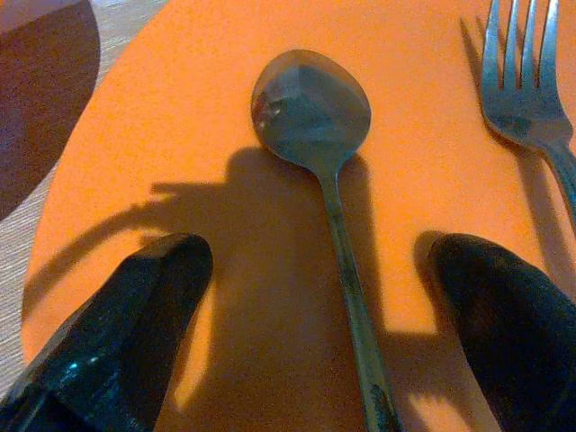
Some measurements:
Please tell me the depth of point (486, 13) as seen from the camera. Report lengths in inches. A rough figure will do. It's 5 inches away.
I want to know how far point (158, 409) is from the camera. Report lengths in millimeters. Roughly 75 millimeters from the viewpoint.
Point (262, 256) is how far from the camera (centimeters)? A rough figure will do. It's about 11 centimeters away.
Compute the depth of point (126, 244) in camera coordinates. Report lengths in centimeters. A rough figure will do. 11 centimeters from the camera.
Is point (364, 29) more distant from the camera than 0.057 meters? yes
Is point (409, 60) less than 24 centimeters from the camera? yes
